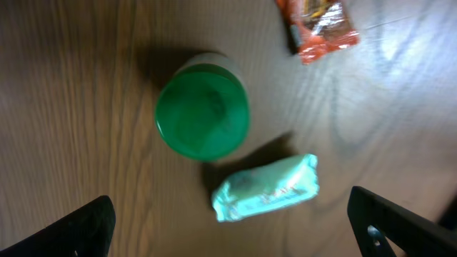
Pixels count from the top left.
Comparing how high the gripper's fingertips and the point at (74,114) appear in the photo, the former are lower.
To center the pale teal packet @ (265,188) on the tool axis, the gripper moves 39 mm to the right and 82 mm down.
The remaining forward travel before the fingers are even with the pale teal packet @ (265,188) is 115 mm.
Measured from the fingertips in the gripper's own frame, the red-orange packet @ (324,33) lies 82 mm to the right, 63 mm up and 138 mm forward.
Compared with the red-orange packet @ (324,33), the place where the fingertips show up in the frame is lower.
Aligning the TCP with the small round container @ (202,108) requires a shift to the left.
